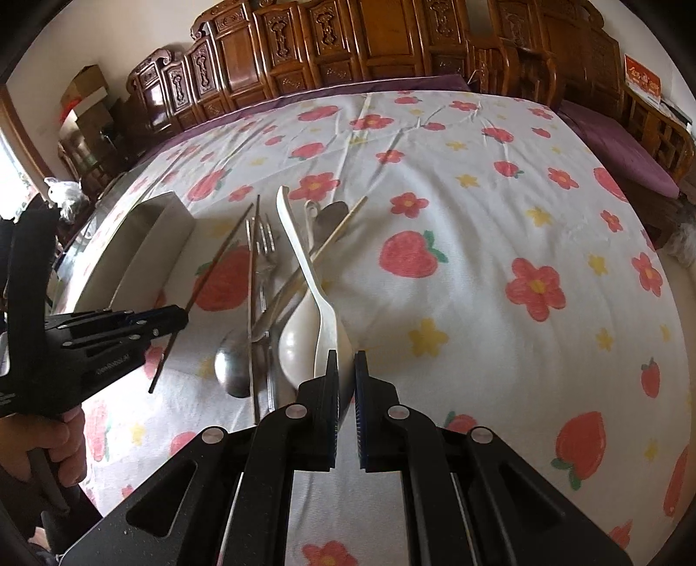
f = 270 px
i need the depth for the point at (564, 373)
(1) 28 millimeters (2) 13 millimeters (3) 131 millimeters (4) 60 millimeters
(3)
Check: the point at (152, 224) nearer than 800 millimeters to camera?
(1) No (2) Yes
(2)
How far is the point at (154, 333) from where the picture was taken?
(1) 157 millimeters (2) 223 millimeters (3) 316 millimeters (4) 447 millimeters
(1)
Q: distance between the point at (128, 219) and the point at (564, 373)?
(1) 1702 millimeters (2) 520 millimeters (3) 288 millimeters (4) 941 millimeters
(2)
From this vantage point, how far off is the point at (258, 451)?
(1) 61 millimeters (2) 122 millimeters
(1)
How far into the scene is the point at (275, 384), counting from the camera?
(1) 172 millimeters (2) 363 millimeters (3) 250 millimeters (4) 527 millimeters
(1)
